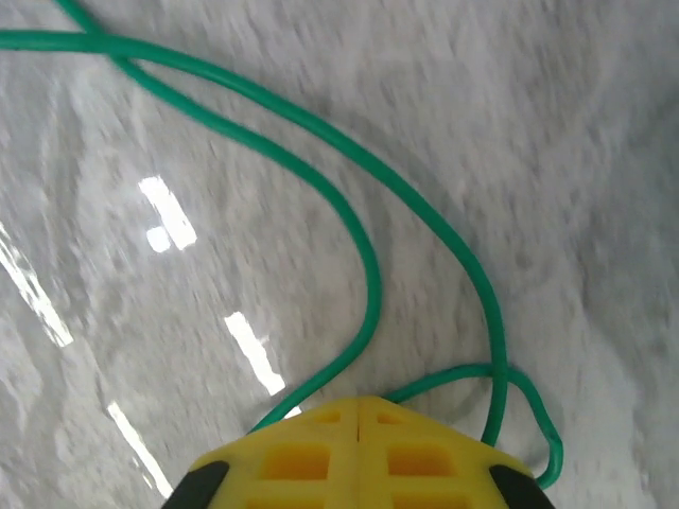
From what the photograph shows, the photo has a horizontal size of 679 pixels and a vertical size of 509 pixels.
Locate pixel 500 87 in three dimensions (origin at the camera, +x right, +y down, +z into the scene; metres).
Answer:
(0.028, -0.030, 0.073)

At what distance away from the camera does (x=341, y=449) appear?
0.214 ft

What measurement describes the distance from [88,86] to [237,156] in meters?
0.03

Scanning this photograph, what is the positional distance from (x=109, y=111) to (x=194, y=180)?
2.1 centimetres

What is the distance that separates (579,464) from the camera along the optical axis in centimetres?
9.5

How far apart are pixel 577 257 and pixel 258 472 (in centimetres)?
6.9

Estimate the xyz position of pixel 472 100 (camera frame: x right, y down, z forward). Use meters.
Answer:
(0.023, -0.028, 0.074)

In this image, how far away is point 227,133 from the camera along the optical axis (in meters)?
0.08

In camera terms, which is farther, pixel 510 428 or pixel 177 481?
pixel 510 428

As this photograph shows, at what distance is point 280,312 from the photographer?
0.297 feet

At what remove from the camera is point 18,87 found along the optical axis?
0.08 metres

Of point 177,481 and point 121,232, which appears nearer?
point 177,481

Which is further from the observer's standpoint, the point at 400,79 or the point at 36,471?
the point at 36,471

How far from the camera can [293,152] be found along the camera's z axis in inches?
3.15

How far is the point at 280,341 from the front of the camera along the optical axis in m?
0.09

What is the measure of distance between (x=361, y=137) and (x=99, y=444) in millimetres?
102

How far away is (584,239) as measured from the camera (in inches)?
3.14
